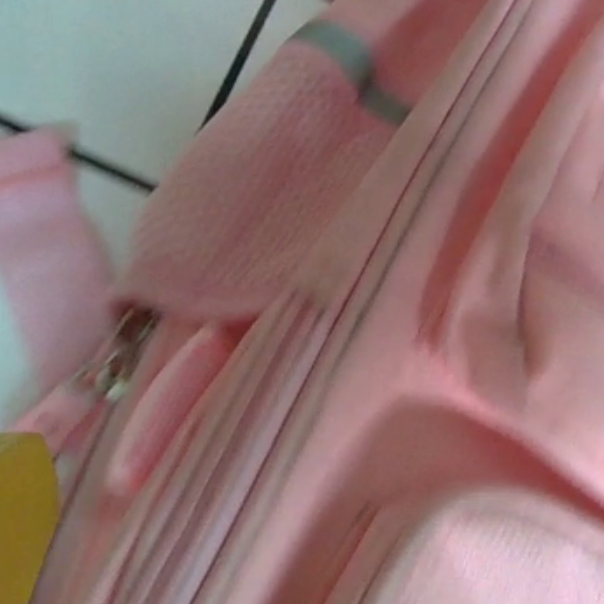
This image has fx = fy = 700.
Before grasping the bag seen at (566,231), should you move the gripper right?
yes
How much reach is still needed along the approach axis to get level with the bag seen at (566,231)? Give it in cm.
around 8.6 centimetres
